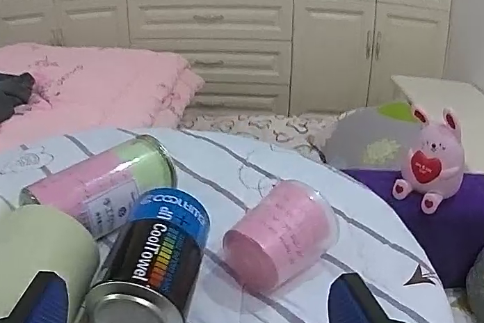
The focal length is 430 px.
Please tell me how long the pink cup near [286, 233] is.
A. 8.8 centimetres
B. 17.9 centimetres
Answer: A.
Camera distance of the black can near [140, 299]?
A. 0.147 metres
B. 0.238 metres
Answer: B.
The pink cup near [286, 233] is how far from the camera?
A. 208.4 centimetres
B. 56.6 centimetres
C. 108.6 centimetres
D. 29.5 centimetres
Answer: D.
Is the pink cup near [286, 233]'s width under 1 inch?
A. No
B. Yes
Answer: A.
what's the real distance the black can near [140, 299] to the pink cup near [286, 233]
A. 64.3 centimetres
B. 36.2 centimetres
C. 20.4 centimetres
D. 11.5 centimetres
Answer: D.
